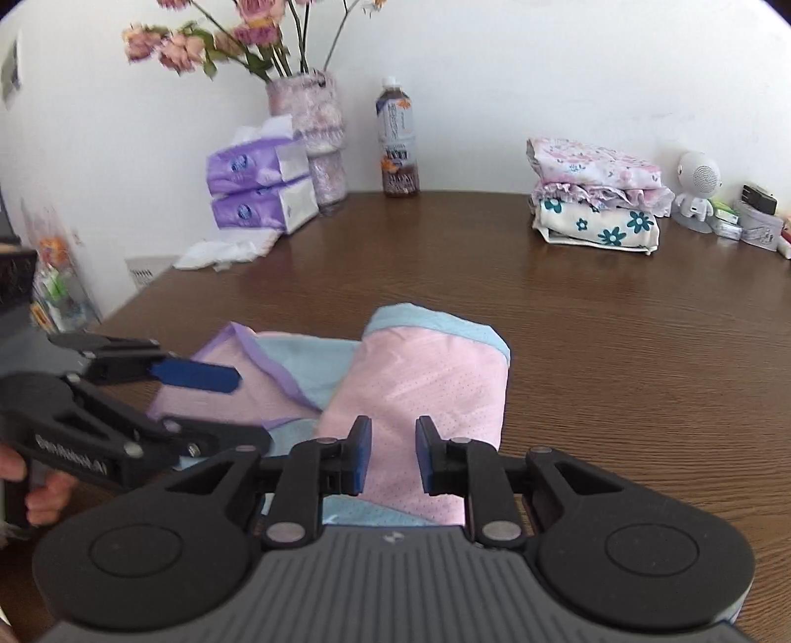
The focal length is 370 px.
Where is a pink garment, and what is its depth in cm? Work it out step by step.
Location: (408, 374)
Edge pixels: (334, 394), (498, 444)
Size in the image = √((498 - 334)² + (444 - 394)²) = 171 px
Real size ≈ 9.3 cm
Distance = focal length × real size / size in the image = 370 × 9.3 / 171 = 20.1 cm
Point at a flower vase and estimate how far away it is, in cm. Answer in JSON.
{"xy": [309, 97], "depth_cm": 49.4}
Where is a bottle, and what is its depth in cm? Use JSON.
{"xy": [394, 106], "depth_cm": 50.9}
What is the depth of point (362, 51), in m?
0.51
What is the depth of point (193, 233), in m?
0.90
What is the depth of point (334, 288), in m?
0.37
